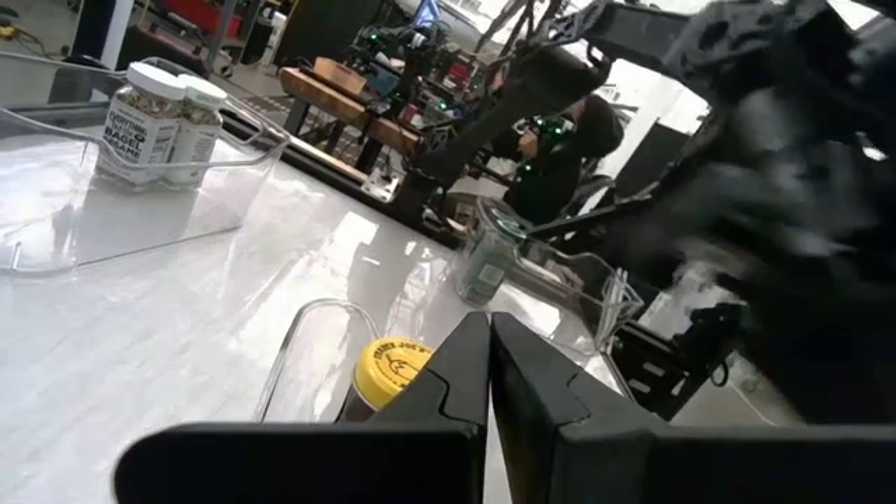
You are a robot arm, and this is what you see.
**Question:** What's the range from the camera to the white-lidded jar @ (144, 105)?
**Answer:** About 0.400 m

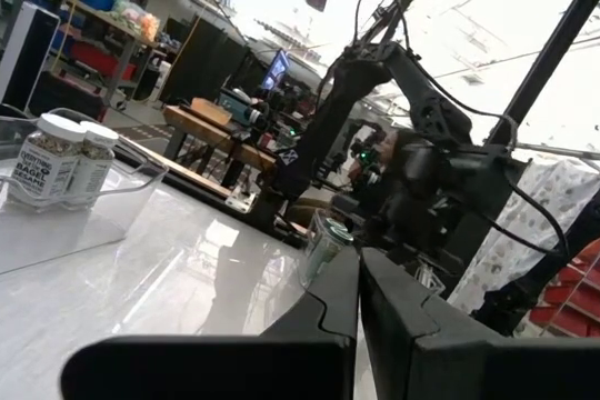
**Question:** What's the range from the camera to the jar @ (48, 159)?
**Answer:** About 0.406 m

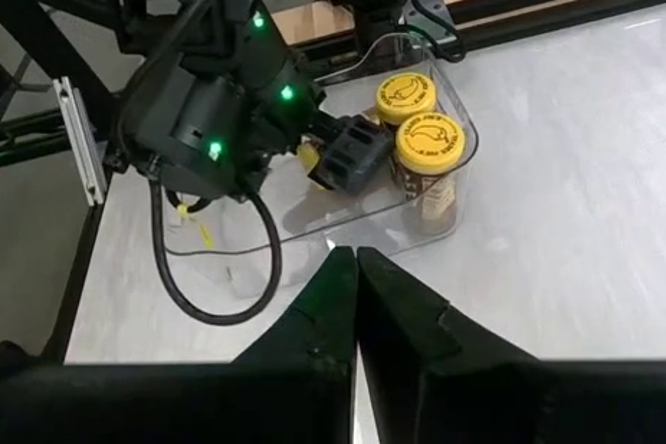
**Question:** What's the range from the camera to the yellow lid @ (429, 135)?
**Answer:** About 0.349 m

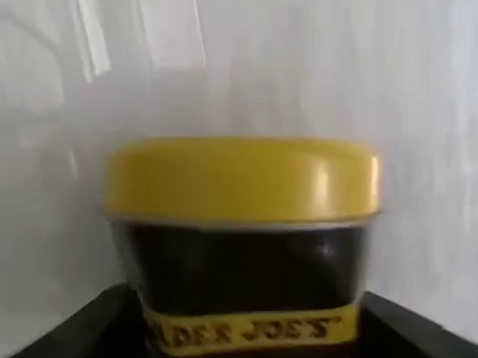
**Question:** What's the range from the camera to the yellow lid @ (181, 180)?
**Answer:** About 0.073 m

